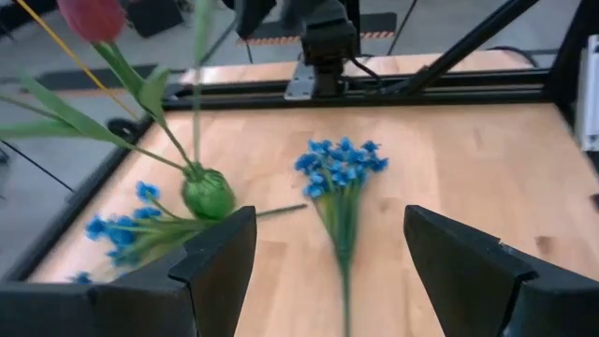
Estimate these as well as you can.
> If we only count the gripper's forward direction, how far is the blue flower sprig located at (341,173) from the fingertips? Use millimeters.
289 mm forward.
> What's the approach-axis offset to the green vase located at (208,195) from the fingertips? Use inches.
Something like 10.7 in.
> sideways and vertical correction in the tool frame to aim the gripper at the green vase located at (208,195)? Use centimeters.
Move 13.6 cm to the left and 11.2 cm down.
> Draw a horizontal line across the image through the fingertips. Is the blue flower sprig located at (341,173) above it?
Yes.
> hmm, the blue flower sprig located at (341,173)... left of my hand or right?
Right, I think.
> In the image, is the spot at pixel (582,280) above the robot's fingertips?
No.
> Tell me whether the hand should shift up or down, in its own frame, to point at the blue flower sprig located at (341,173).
Move down.
